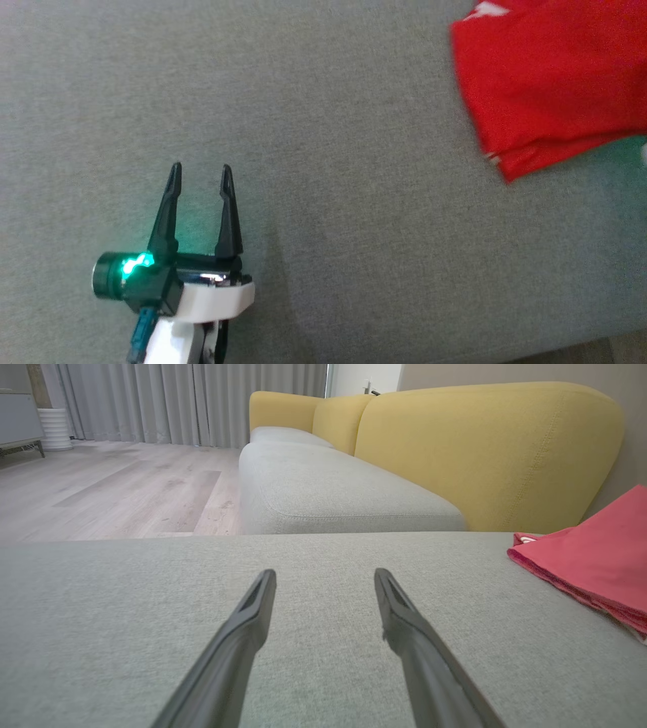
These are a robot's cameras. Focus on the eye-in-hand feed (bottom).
The estimated depth of the wooden floor at pixel (116, 491) from the camera is 140.3 cm.
The depth of point (147, 620) is 16.6 cm.
Point (343, 694) and the yellow backrest at pixel (484, 454) differ in depth, and the closer of them is point (343, 694).
Of point (48, 463) and point (422, 422), the lower depth value goes to point (422, 422).
From where the picture was taken, point (456, 405) is about 75.2 cm away.
Between point (61, 618) and point (443, 523), the one closer to the camera is point (61, 618).
